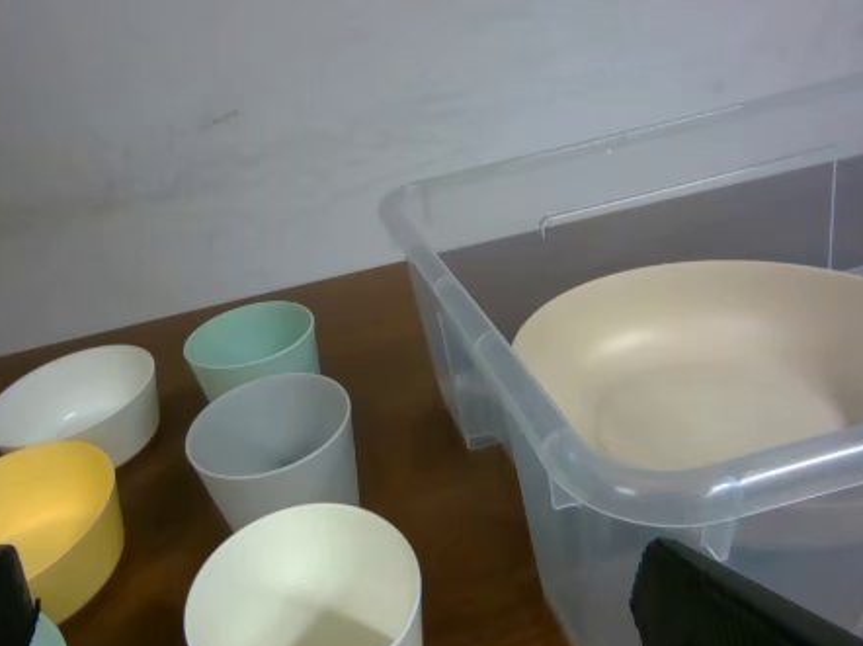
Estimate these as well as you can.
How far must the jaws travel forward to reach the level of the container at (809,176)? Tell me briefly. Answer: About 33.2 cm along the axis.
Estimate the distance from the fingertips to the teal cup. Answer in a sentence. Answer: Distance is 31.1 cm.
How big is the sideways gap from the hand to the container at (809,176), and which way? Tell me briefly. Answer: Roughly 29.4 cm to the right.
